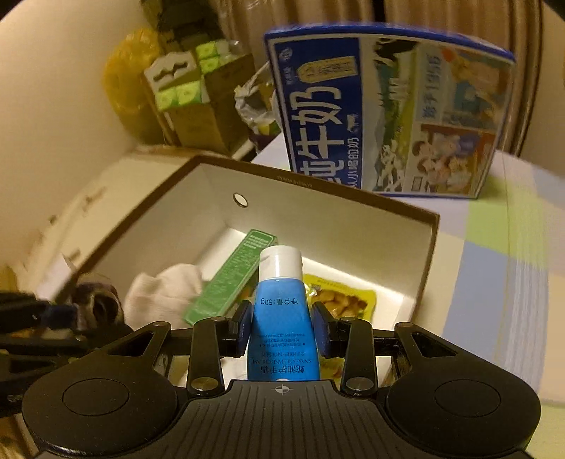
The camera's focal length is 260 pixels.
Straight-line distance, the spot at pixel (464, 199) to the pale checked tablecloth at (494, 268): 11.4 centimeters.
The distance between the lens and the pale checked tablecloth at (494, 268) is 23.0 centimeters.
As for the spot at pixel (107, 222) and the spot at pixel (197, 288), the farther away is the spot at pixel (107, 222).
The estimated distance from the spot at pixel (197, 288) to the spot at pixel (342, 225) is 14.4 centimeters.
